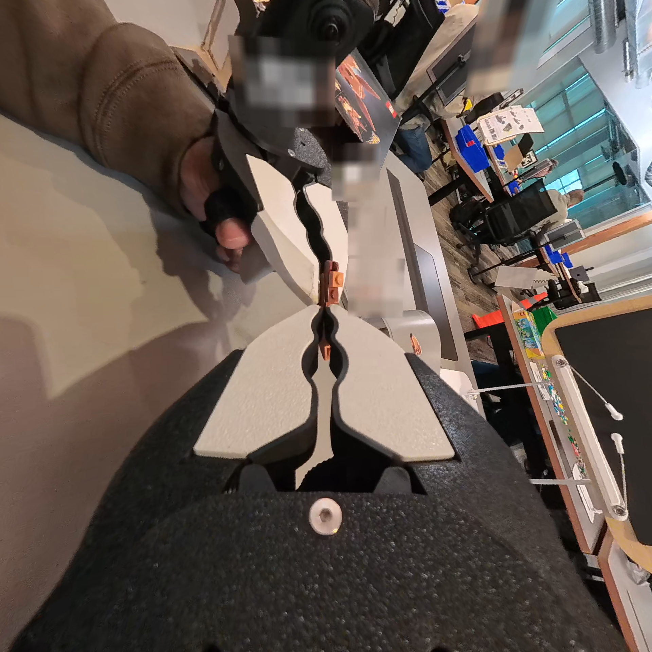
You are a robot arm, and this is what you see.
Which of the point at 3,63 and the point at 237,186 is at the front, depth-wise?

It's the point at 237,186.

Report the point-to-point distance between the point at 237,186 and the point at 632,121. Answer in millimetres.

8241 millimetres or so.

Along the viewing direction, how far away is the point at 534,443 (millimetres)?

Approximately 1416 millimetres.

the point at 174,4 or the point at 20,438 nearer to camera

The point at 20,438 is closer to the camera.

